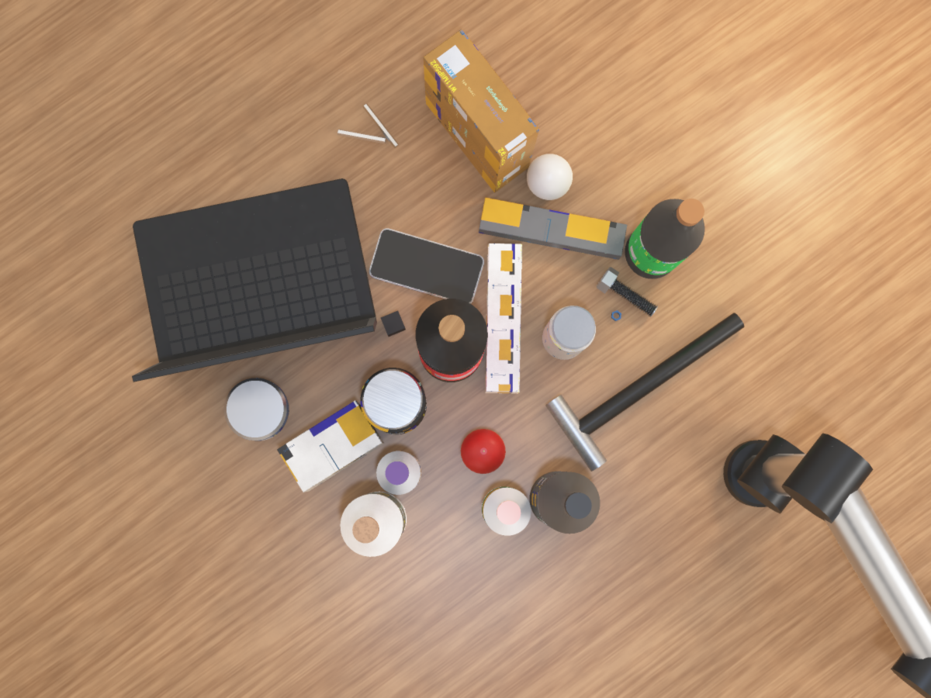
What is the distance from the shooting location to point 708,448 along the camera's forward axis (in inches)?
71.99

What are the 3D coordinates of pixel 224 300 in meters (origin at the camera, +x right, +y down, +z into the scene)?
(-0.332, -0.067, 1.824)

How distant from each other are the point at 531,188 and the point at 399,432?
0.386m

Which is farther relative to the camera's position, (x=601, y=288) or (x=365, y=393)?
(x=601, y=288)

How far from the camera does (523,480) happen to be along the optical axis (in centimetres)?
182.1

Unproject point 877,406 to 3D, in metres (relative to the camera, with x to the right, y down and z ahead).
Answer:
(0.572, 0.080, 1.837)

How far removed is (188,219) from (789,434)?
88.4 cm

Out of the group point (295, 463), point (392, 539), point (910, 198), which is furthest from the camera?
point (910, 198)

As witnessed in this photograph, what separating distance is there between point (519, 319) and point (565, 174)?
20.7 cm

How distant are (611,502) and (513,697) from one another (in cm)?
29.6

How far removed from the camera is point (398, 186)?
1.854 m

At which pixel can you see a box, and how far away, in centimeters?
(479,111), 164.5 centimeters

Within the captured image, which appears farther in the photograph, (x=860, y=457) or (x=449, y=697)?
(x=449, y=697)

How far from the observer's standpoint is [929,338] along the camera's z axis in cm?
184.6

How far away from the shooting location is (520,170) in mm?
1832

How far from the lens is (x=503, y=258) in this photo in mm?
1806

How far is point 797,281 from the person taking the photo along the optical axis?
1.851m

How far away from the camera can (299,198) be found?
72.39 inches
